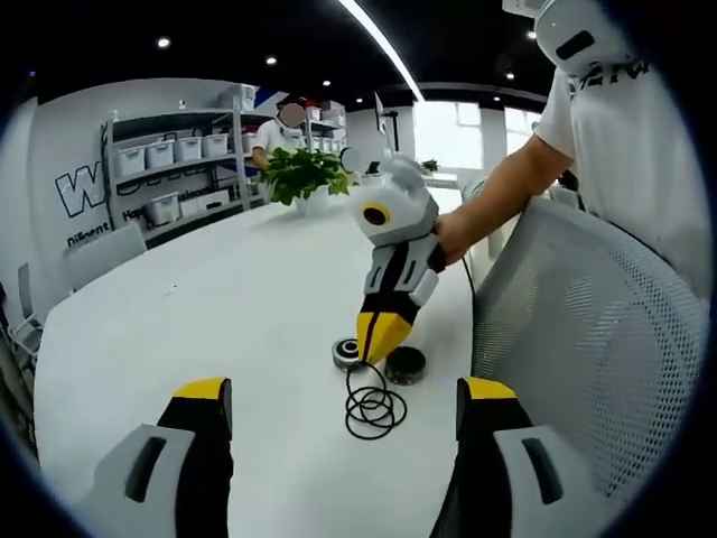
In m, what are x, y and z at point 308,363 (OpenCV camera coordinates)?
(-0.054, 0.103, 0.254)

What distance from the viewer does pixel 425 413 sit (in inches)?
7.35

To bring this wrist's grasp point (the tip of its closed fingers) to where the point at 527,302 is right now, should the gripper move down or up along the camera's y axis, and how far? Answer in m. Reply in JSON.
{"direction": "up", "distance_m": 0.025}

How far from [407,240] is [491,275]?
0.20 m

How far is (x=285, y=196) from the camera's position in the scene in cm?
85.6

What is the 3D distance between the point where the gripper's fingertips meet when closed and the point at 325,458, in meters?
0.10

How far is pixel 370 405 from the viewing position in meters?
0.20

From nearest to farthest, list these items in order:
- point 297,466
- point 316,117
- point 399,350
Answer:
point 297,466 → point 399,350 → point 316,117

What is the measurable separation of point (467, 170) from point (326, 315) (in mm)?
5196

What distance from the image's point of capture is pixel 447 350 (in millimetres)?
257

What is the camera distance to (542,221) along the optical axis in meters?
0.23

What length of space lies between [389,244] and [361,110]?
5.53 meters

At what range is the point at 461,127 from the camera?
401.6 centimetres

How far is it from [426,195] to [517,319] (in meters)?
0.18

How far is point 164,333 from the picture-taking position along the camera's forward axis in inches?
11.64

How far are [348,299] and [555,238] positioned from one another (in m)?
0.31

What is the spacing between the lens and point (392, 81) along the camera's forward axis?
3540 millimetres

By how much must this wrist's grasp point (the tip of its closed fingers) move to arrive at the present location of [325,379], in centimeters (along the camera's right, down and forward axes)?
(-3.6, 5.4, 11.8)

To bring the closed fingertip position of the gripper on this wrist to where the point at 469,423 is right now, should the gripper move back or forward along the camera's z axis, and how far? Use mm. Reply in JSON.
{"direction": "back", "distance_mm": 47}

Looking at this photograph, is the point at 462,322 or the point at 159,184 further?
the point at 159,184

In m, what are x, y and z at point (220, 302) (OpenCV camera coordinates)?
(-0.247, 0.052, 0.382)

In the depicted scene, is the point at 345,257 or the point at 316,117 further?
the point at 316,117

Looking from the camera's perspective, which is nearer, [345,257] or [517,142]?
[345,257]

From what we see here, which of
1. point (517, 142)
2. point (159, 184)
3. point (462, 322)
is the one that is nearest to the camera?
point (462, 322)

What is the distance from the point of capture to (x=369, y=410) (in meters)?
0.20

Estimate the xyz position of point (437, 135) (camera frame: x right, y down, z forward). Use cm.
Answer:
(175.0, -296.5, 427.2)

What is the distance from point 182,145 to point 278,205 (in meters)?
1.30
